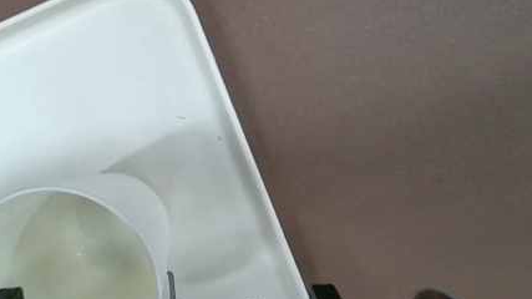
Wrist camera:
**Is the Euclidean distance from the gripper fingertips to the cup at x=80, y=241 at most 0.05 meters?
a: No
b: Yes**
a

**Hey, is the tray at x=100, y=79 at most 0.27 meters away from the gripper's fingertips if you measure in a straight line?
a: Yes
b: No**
a

